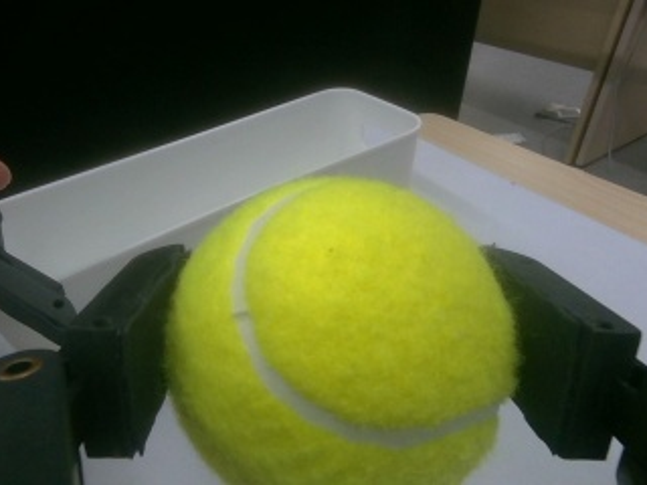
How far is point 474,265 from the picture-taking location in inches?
3.17

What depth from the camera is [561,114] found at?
2.043 metres

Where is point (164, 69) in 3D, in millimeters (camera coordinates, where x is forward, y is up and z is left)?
(1006, 407, 375)

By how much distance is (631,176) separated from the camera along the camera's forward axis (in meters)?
1.650

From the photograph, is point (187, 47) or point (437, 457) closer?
point (437, 457)

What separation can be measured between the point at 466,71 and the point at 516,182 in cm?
108.4

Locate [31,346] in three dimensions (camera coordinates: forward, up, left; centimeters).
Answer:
(20.5, -5.1, 14.4)

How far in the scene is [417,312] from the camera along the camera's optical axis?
0.070 meters

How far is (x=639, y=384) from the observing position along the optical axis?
70 mm

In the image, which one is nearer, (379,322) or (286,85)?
(379,322)

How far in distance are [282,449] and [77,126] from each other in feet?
3.568

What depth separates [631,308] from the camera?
11.64 inches

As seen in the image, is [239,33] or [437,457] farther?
[239,33]

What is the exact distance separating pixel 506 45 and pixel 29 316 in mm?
1975

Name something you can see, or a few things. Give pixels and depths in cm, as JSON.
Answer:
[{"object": "long white tray", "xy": [197, 190], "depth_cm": 31.3}, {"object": "yellow tennis ball", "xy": [338, 328], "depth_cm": 6.6}]

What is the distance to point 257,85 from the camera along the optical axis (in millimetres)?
1176

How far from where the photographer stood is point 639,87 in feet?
5.297
